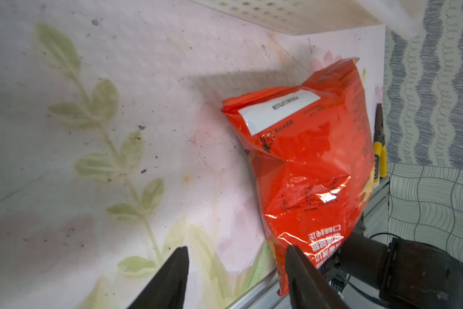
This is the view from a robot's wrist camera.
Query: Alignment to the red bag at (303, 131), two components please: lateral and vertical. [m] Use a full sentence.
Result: In the plane perpendicular to the gripper's axis, the tool must move to align with the red bag at (303, 131) by 0.048 metres to the right and 0.044 metres up.
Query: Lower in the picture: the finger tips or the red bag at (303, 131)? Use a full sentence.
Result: In the picture, the finger tips appear lower than the red bag at (303, 131).
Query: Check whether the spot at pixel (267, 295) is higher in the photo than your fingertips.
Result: No.
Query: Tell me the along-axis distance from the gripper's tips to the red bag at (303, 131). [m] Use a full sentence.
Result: Moving straight along its axis, the tool tip reaches the level of the red bag at (303, 131) after 0.062 metres.
